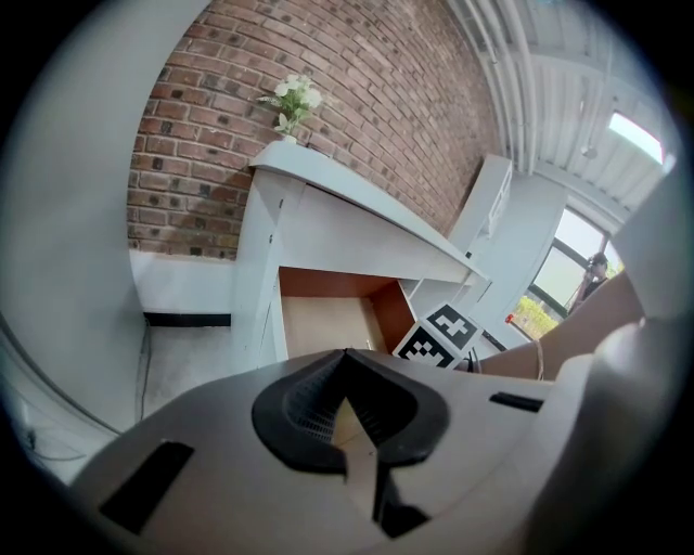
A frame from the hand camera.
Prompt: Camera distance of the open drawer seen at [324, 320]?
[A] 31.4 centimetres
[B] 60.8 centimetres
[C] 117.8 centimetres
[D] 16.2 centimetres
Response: [A] 31.4 centimetres

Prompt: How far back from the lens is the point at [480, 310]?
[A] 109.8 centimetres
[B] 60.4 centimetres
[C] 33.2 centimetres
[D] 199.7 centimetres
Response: [D] 199.7 centimetres

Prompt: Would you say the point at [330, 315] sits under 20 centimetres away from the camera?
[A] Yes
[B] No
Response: [B] No

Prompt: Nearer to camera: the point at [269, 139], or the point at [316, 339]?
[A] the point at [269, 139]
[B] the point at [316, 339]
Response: [B] the point at [316, 339]

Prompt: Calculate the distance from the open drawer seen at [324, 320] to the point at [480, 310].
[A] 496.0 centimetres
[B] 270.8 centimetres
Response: [B] 270.8 centimetres

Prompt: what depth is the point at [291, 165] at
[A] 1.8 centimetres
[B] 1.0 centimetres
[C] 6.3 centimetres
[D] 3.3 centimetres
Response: [C] 6.3 centimetres

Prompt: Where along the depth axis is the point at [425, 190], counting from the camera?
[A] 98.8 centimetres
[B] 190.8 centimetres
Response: [A] 98.8 centimetres

